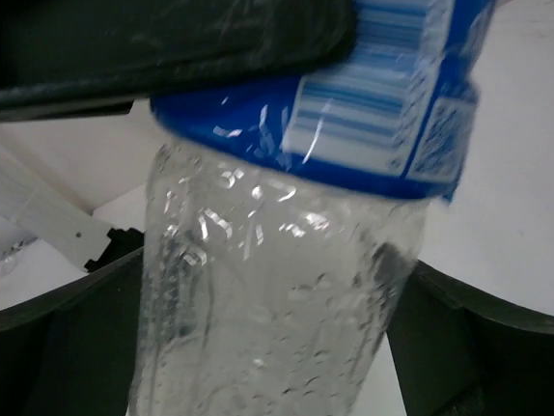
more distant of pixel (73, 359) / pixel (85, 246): Pixel (85, 246)
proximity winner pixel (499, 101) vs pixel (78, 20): Pixel (78, 20)
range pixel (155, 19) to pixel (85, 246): 467 mm
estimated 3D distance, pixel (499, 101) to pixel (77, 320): 574 mm
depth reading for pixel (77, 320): 88 mm
